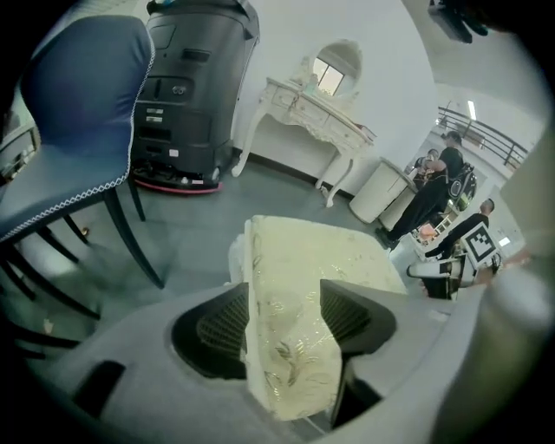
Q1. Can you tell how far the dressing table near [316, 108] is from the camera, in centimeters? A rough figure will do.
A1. Approx. 73 cm.

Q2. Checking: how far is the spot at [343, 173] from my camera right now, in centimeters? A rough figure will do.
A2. Approx. 157 cm.

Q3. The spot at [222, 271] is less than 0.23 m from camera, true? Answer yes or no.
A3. No.

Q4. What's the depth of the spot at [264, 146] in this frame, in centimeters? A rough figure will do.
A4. Approx. 126 cm.

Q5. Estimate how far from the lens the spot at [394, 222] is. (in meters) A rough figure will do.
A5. Approx. 1.71 m.

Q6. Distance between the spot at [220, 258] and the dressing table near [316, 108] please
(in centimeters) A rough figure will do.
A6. Approx. 109 cm.

